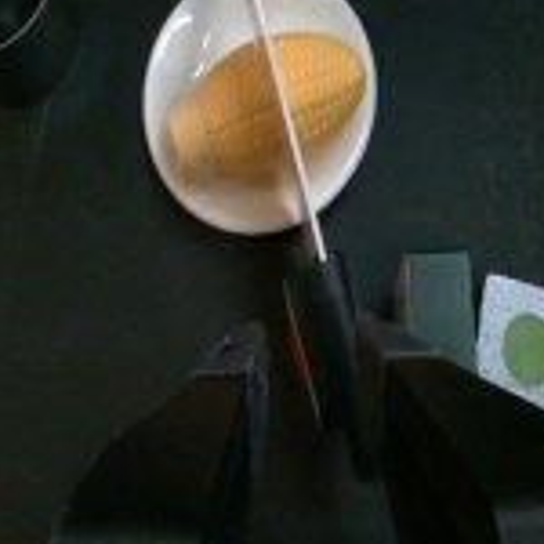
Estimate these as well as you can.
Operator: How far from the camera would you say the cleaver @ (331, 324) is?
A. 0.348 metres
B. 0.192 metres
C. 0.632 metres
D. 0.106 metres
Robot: B
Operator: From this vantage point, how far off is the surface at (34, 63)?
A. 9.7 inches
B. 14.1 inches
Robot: A
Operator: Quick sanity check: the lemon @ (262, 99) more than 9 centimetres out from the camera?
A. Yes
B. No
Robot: A
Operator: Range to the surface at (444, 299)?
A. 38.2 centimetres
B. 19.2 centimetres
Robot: B
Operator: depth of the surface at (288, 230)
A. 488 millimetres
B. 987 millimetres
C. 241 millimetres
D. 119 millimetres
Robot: C
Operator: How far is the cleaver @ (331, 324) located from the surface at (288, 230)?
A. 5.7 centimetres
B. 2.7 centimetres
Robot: A
